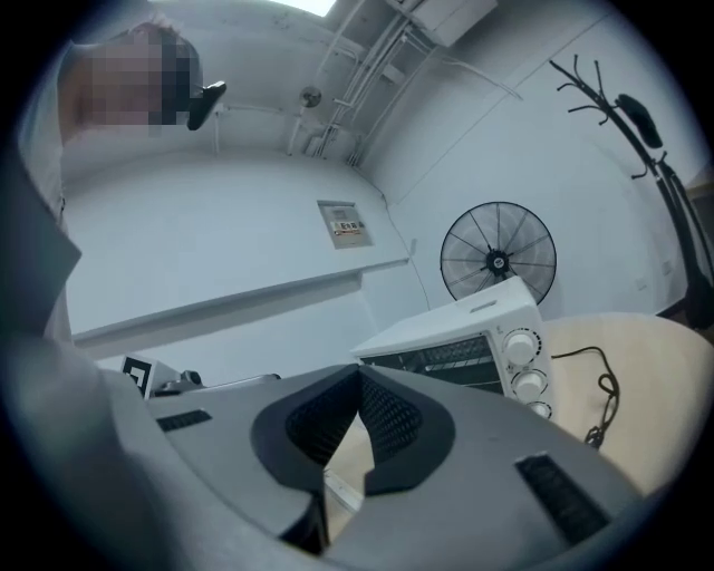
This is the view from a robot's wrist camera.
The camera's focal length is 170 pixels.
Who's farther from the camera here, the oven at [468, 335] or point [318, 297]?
point [318, 297]
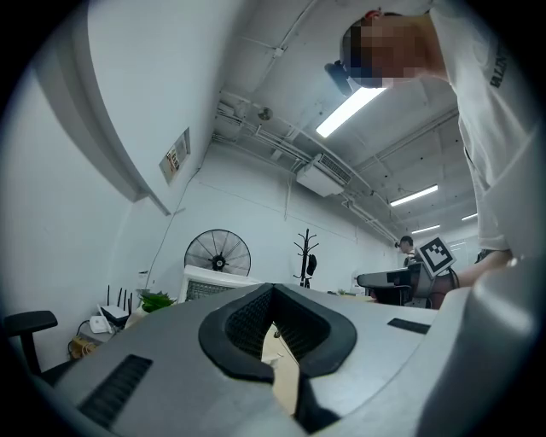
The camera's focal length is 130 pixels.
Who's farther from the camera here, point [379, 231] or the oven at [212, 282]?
point [379, 231]
